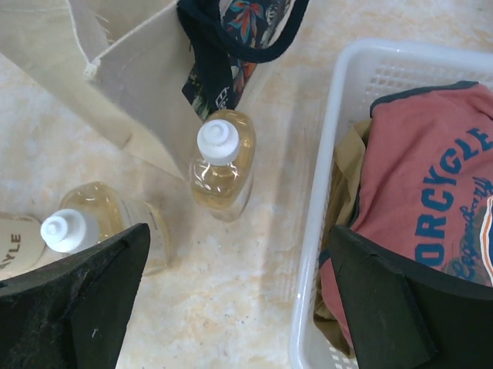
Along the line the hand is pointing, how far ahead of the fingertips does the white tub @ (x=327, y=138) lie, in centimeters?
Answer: around 14.3 cm
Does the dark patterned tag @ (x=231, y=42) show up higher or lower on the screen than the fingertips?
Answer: higher
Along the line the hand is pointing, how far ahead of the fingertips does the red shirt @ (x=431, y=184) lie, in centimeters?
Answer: around 9.2 cm
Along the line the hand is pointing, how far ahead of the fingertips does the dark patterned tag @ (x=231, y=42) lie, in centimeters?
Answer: around 14.7 cm
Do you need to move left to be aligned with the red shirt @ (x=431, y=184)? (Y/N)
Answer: N
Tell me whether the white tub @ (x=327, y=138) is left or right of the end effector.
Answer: right
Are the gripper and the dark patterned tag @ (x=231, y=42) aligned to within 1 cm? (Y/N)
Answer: N
